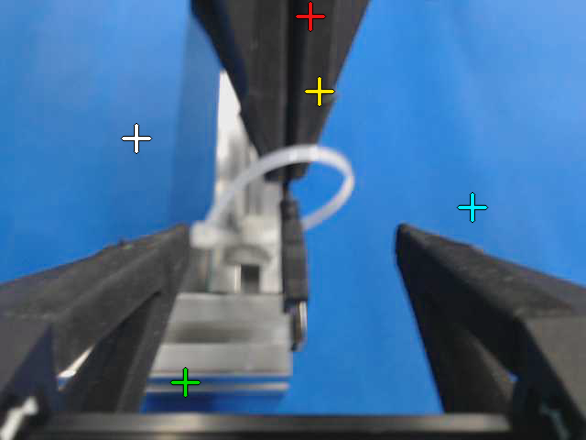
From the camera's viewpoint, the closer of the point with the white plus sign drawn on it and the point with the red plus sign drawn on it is the point with the red plus sign drawn on it.
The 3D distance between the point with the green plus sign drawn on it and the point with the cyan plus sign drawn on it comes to 156mm.
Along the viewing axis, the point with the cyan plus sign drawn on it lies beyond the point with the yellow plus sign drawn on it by 92mm.
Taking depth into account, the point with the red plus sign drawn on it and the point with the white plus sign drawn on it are 140mm apart.
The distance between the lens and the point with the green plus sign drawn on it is 199mm.
